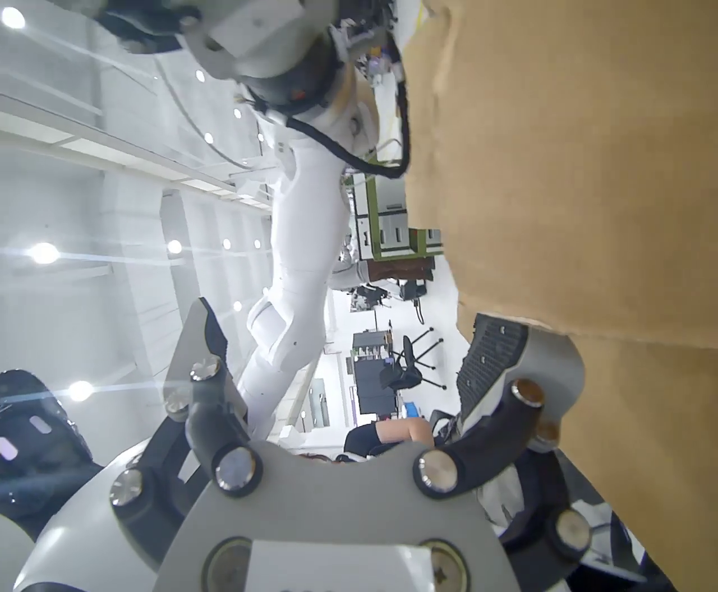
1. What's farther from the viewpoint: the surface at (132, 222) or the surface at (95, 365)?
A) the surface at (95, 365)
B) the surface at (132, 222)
B) the surface at (132, 222)
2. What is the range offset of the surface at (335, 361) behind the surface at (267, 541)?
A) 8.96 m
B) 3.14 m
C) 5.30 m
C) 5.30 m
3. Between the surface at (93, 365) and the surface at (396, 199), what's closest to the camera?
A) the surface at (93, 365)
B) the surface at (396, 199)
B) the surface at (396, 199)
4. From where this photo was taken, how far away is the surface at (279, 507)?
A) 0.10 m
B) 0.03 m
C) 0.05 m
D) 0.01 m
C) 0.05 m
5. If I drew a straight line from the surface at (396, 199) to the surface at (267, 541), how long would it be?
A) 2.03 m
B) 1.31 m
A) 2.03 m
